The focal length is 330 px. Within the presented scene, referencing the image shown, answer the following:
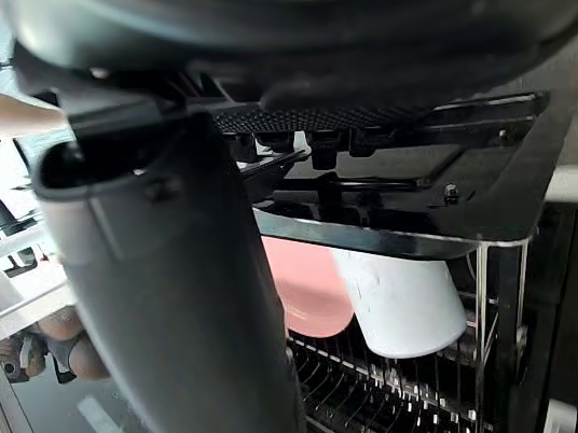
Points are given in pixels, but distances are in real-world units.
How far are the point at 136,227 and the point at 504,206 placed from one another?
99 millimetres

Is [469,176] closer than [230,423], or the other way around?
[230,423]

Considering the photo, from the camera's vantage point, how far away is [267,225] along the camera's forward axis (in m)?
0.122

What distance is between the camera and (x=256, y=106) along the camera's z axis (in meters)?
0.062

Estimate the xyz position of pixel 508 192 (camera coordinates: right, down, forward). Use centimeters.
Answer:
(7.0, -0.8, 10.4)

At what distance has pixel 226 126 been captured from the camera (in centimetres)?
7.8

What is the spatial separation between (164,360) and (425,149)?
0.158 m

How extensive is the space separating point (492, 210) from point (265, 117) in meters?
0.072

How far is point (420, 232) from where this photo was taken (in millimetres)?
93

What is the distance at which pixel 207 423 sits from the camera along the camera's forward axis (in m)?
0.061

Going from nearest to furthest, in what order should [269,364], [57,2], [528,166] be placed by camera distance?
[57,2] → [269,364] → [528,166]

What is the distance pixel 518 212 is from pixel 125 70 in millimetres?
102

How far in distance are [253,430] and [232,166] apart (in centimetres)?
5.4

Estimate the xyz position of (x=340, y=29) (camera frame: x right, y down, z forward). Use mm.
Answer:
(7, -26, 47)

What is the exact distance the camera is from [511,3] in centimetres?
4.2

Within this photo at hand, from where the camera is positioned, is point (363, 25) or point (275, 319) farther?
point (275, 319)

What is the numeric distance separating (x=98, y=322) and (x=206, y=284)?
17 mm

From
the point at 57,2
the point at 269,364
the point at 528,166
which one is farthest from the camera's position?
the point at 528,166

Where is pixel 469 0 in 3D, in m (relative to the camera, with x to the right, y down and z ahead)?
(0.023, -0.028, 0.043)

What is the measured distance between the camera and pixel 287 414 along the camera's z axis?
0.238ft

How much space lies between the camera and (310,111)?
0.068 metres

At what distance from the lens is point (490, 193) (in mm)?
106
